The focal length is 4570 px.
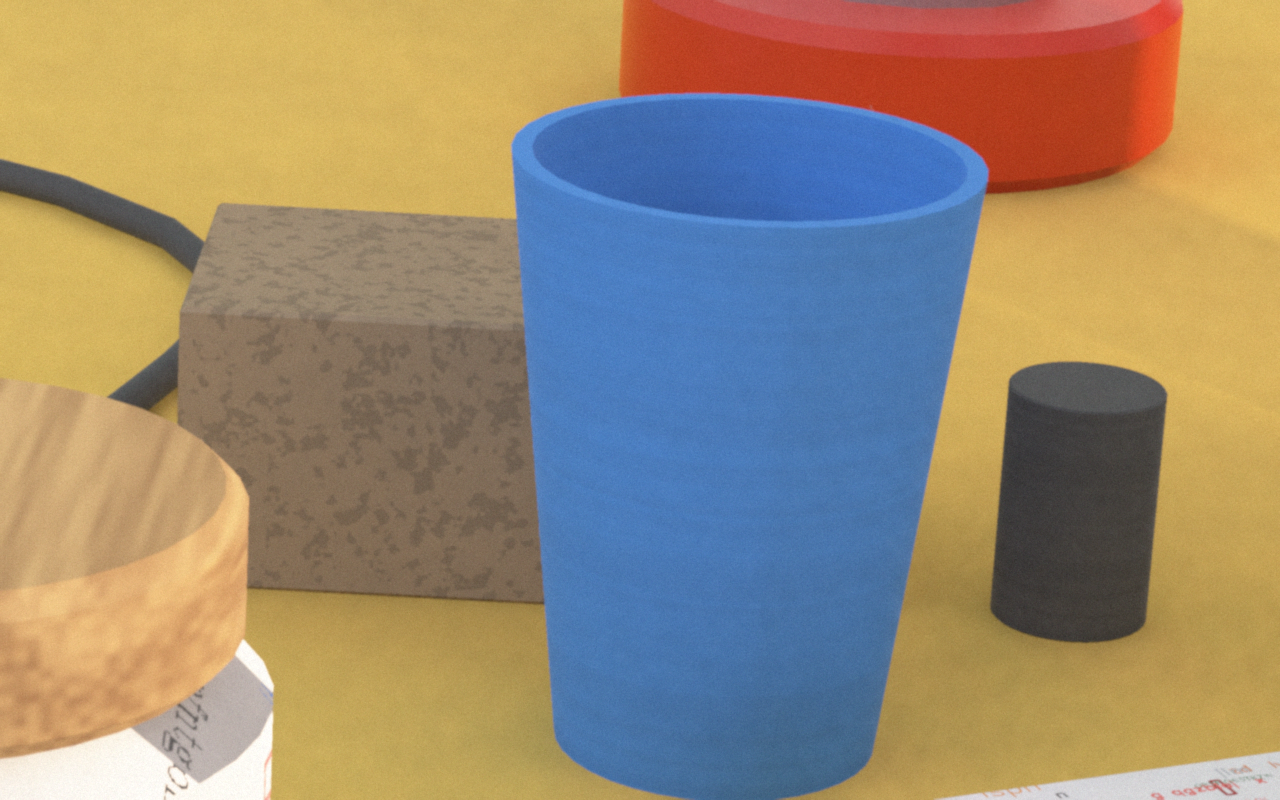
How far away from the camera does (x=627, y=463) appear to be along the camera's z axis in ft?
2.117

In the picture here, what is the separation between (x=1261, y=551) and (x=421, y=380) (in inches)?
6.00

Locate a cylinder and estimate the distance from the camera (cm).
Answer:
(1078, 501), 72.2 cm

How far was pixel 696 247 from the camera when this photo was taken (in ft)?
2.057

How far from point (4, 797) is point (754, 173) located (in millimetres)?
326

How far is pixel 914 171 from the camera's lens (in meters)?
0.676

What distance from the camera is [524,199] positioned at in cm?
64.8

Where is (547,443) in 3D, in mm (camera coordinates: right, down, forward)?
(-13, 6, 659)

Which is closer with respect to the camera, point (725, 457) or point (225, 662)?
point (225, 662)

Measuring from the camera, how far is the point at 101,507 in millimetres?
393

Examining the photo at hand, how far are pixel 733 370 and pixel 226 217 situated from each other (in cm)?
15.6

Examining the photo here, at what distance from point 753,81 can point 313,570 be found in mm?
264

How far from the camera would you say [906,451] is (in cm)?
65.3

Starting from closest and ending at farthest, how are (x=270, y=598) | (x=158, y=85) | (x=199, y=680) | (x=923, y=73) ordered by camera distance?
(x=199, y=680) → (x=270, y=598) → (x=923, y=73) → (x=158, y=85)

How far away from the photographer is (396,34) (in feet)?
3.510

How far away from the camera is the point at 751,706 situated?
0.657 meters

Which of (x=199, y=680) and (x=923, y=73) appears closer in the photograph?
(x=199, y=680)

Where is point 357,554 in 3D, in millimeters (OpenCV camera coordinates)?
(-45, 25, 730)
